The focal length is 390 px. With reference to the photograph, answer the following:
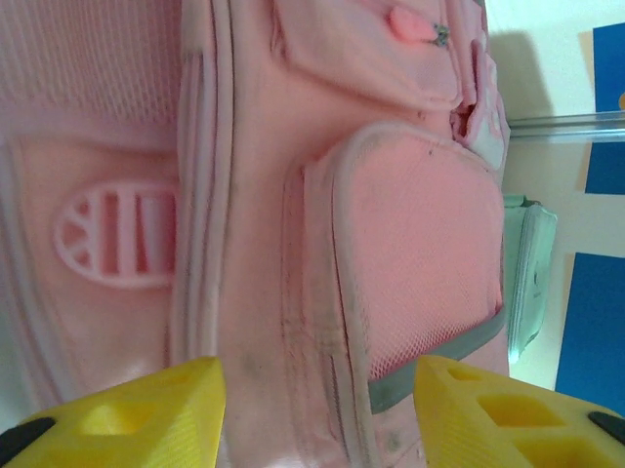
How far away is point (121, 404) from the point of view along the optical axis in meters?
0.072

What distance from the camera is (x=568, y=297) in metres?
0.688

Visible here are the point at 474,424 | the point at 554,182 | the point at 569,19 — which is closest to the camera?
the point at 474,424

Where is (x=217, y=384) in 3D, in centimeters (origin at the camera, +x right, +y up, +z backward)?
(-2.2, -3.5, -8.8)

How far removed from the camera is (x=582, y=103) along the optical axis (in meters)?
0.642

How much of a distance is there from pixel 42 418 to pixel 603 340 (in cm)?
81.4

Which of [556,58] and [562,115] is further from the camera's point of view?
[562,115]

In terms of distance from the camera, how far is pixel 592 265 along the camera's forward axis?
2.217 ft

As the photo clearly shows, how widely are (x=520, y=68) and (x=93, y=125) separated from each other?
63.9 cm

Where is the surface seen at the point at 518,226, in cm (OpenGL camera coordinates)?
(27.7, 0.9, -51.5)

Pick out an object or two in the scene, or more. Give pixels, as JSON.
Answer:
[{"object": "pink rubber badge", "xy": [112, 239]}]

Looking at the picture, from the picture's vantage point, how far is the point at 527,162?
2.492ft

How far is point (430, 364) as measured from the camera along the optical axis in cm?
8.4

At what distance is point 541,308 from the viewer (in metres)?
0.663

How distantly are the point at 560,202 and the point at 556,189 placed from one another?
0.084 feet

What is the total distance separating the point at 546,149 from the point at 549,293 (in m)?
0.280

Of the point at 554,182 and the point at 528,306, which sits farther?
the point at 554,182

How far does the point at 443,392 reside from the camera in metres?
0.074
